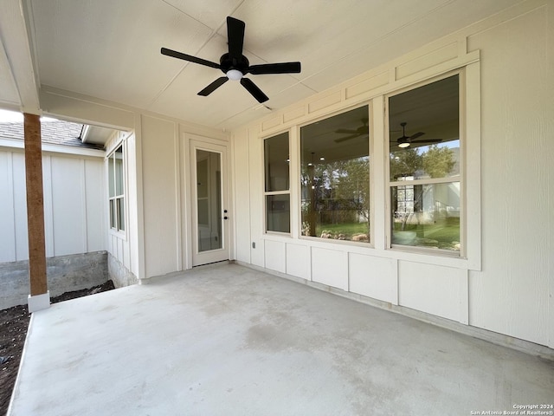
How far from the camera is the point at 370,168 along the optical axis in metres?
2.88

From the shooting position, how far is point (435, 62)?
92.6 inches

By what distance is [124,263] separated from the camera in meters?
4.60

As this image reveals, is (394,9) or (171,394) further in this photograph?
(394,9)

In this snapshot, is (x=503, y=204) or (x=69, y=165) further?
(x=69, y=165)

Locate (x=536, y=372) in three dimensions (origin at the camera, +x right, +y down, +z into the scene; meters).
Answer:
(1.91, 1.21, 1.70)

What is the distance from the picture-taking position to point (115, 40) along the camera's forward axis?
7.41 ft

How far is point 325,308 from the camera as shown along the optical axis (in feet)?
9.16

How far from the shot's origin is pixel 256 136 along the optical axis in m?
4.41

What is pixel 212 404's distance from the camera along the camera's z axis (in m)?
1.47

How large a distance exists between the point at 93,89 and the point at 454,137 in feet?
14.7

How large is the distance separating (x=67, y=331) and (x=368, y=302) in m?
3.33

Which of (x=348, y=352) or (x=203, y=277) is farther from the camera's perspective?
(x=203, y=277)

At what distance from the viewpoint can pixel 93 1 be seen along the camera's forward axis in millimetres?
1835

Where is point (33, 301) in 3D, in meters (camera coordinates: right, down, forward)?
(-2.99, 1.14, 2.83)

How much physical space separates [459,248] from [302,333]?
1.78 meters

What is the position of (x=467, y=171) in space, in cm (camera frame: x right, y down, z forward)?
(182, -35, 220)

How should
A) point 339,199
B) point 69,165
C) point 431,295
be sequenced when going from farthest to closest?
point 69,165 > point 339,199 > point 431,295

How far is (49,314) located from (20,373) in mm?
1233

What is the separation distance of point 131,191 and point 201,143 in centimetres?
154

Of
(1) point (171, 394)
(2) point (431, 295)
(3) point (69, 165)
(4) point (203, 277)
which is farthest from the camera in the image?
(3) point (69, 165)

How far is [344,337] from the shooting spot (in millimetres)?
2186

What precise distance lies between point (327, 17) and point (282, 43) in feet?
1.65
